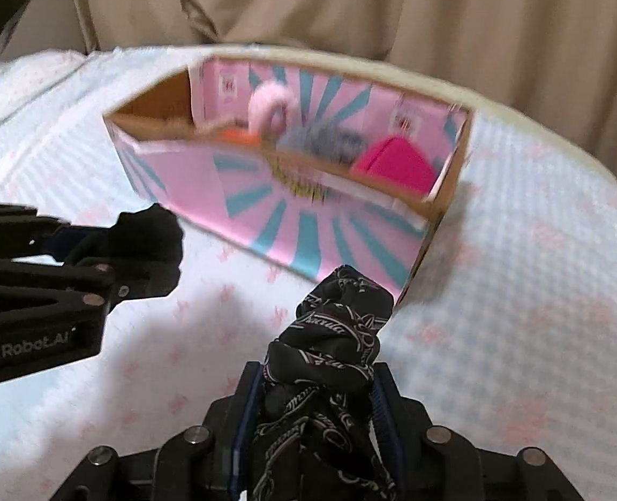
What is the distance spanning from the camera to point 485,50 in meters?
0.54

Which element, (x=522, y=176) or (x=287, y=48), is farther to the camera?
(x=287, y=48)

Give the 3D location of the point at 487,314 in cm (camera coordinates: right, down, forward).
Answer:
(14.0, 4.7, 22.8)

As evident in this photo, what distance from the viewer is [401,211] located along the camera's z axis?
17.3 centimetres

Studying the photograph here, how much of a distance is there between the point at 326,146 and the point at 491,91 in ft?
1.87

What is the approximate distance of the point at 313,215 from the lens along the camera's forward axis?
210 mm

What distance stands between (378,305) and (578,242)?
1.080 feet

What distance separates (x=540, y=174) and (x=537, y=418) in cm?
33.9

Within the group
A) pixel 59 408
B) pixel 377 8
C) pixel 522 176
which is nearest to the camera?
pixel 59 408

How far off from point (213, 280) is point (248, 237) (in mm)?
44

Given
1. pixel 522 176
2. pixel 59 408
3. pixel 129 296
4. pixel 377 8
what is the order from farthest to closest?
1. pixel 377 8
2. pixel 522 176
3. pixel 59 408
4. pixel 129 296

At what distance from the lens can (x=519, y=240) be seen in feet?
0.92

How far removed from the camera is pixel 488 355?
0.21 meters

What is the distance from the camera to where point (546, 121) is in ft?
1.82

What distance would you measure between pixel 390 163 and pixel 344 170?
0.286ft

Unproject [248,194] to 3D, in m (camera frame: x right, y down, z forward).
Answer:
(-0.042, -0.040, 0.226)

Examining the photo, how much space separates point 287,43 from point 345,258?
2.288 feet

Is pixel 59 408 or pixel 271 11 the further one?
pixel 271 11

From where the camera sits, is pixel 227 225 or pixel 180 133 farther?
pixel 227 225

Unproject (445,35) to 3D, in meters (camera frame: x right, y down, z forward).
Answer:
(0.293, -0.485, 0.564)

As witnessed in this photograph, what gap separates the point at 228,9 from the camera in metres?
0.66

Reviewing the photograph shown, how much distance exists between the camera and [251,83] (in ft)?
1.14

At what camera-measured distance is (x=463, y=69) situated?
1.950ft
